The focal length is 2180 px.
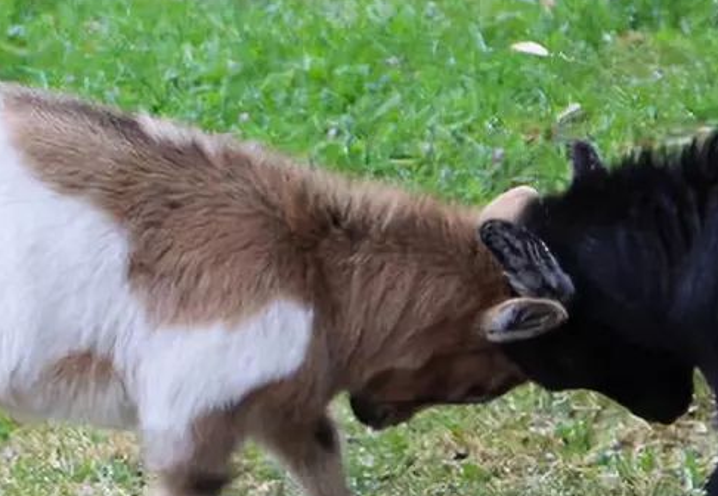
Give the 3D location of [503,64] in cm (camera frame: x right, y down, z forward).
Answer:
(54, -69, 818)

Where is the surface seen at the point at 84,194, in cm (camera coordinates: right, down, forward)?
(-62, -12, 502)

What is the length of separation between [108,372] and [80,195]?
41 centimetres

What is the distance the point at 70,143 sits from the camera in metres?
5.09

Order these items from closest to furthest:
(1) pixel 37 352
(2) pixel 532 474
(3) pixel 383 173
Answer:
(1) pixel 37 352 → (2) pixel 532 474 → (3) pixel 383 173

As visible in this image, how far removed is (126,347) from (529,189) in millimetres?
1122

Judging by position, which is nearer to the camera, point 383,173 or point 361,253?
point 361,253

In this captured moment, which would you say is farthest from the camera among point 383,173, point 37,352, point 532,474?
point 383,173

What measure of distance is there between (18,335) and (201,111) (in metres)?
3.16

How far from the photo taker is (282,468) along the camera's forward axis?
5.57 metres

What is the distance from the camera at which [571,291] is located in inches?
197

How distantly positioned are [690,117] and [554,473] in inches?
85.7

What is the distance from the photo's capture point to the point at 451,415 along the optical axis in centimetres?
625

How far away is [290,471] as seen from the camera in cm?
542

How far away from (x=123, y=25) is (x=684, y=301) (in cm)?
444

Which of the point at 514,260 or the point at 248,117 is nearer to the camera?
the point at 514,260

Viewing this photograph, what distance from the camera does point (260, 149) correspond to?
5.37 metres

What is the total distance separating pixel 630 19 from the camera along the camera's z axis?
851 cm

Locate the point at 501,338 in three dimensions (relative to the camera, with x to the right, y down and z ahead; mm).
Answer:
(325, 207, 4978)

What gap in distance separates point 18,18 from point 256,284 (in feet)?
14.6

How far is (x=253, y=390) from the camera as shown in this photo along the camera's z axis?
4995mm

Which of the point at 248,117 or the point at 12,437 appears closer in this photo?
the point at 12,437

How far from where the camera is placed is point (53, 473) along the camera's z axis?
6.15 m
